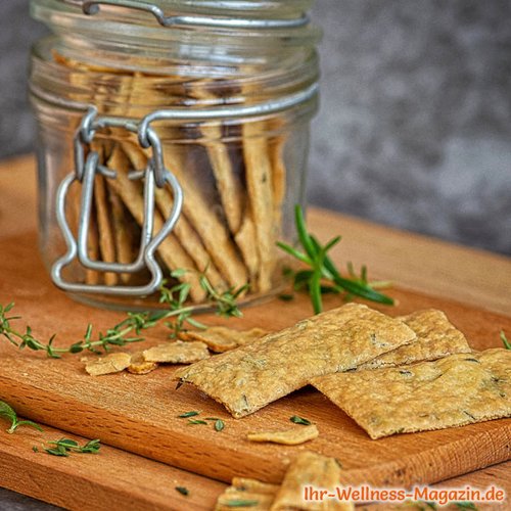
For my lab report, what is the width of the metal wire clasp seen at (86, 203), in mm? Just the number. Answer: 43
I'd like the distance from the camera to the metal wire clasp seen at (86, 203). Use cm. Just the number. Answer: 59.1
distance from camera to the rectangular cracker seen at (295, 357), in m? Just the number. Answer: 0.533
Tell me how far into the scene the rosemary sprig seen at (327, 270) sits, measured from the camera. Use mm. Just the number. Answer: 630
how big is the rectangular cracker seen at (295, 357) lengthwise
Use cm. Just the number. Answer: 7.2
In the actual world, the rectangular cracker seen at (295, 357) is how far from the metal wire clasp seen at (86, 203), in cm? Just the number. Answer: 10.6
